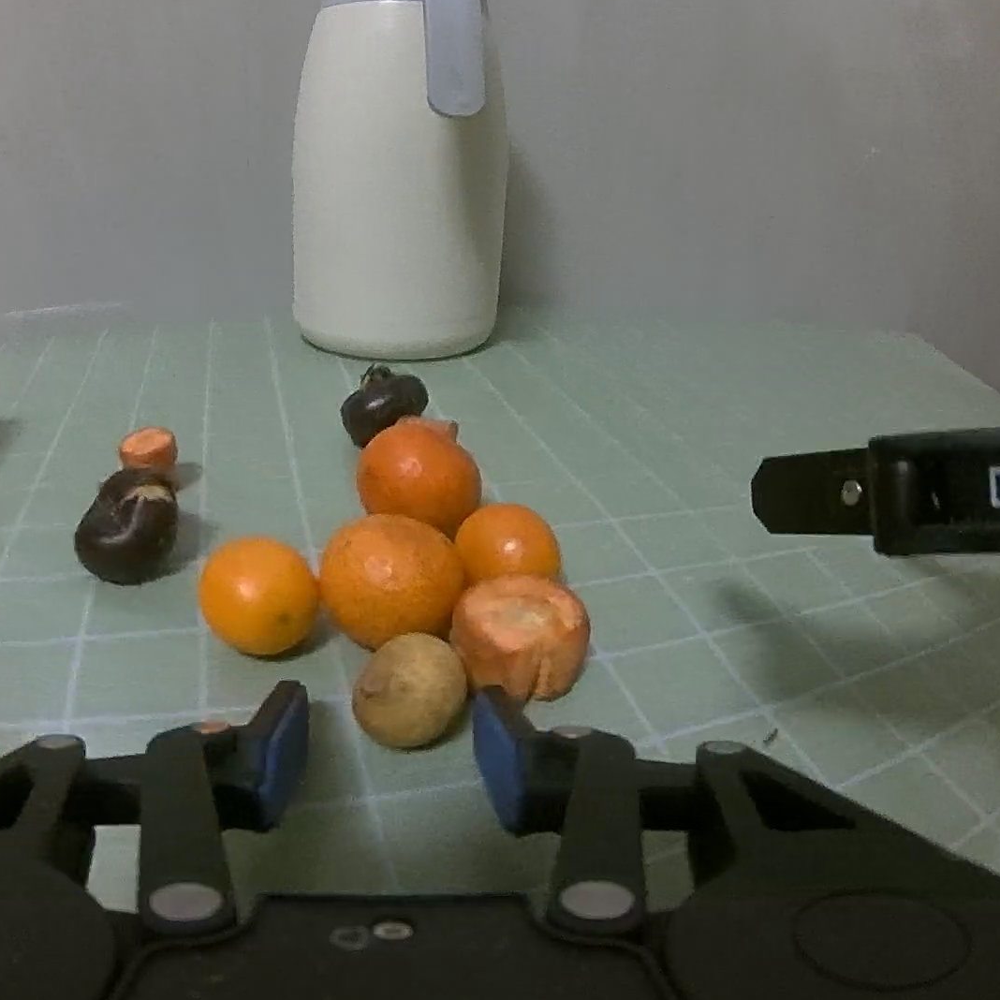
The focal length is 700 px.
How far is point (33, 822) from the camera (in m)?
0.071
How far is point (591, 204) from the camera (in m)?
0.506
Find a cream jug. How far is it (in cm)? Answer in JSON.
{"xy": [400, 155], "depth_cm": 32.4}
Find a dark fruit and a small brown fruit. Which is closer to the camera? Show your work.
Dark fruit: pixel (384, 404), depth ≈ 28.1 cm
Small brown fruit: pixel (409, 689), depth ≈ 15.1 cm
Compare the depths: 15.1 < 28.1
Closer to the camera: small brown fruit
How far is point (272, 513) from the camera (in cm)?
25.2
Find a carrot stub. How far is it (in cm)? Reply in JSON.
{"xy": [147, 448], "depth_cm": 24.8}
